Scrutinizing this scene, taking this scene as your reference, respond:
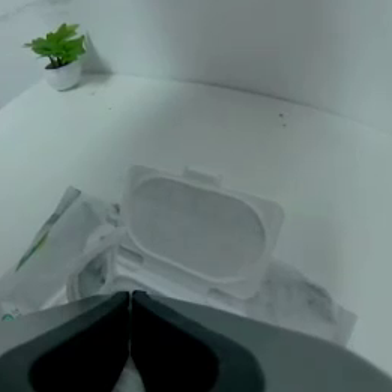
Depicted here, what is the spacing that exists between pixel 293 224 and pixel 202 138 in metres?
0.124

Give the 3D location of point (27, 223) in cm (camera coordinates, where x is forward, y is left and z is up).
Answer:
(16.6, 14.7, -2.7)

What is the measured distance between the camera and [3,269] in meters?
0.137

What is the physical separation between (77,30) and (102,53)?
6.1cm

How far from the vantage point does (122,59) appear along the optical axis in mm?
312

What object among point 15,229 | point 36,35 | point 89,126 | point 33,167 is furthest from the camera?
point 36,35

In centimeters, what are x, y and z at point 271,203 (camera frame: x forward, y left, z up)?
(19.8, -6.4, -0.7)

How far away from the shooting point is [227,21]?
240 millimetres

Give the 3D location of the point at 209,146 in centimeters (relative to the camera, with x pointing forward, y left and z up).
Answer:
(23.6, -1.5, 5.1)

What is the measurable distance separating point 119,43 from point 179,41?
3.88 inches

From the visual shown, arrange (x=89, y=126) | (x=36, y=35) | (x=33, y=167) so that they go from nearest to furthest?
1. (x=33, y=167)
2. (x=89, y=126)
3. (x=36, y=35)

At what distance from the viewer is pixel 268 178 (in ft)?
0.705

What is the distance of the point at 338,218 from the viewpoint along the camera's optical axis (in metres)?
0.194

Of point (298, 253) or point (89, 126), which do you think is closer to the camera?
point (298, 253)

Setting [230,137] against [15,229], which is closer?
[15,229]

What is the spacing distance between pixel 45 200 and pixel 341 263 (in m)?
0.258

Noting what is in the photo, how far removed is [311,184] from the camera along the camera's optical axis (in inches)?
8.45

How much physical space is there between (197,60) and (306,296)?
298 mm

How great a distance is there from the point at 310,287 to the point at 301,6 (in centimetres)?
27.4

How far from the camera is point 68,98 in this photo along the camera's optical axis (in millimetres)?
292

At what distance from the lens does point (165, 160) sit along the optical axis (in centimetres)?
22.1

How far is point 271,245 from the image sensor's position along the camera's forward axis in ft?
0.570

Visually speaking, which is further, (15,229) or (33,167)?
(33,167)
